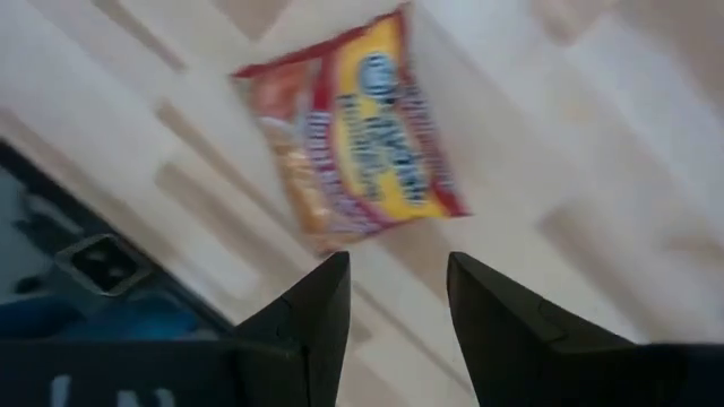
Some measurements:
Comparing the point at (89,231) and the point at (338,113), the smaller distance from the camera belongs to the point at (338,113).
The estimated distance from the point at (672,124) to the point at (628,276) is 11 centimetres.
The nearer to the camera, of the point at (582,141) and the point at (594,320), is the point at (582,141).
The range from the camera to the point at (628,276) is 27 centimetres.
